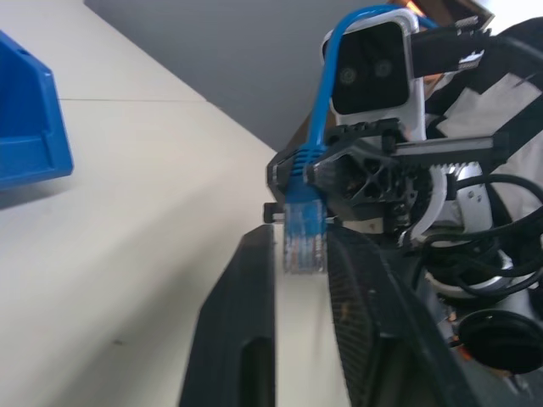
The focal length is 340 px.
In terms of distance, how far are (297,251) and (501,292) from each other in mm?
241

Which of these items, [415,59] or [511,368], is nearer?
[415,59]

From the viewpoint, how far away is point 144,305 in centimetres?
20.8

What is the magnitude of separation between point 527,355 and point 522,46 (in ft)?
0.781

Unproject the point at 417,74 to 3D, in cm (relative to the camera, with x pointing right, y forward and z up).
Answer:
(7.1, 16.1, 6.4)

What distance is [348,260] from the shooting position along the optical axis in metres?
0.075

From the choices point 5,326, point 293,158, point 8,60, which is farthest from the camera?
point 8,60

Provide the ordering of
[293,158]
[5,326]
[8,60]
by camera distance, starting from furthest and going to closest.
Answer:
[8,60]
[5,326]
[293,158]

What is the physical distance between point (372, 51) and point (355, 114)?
0.105ft

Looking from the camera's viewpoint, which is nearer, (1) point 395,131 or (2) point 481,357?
(1) point 395,131

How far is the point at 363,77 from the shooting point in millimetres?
168

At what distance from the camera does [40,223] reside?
20.8 centimetres

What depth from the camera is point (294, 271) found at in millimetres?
93

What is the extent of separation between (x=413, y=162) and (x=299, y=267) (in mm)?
68

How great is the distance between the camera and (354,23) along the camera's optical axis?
15.8cm

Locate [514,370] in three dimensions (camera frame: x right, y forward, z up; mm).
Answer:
(195, 265, -134)

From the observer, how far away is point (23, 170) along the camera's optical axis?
0.642 feet

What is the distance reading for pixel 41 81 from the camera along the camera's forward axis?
0.682 feet

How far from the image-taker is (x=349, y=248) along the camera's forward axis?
0.261ft

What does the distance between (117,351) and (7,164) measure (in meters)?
0.122

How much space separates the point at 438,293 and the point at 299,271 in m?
0.244

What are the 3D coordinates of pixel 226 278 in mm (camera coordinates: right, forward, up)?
(-10, 72, -16)

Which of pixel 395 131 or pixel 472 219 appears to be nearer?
pixel 395 131
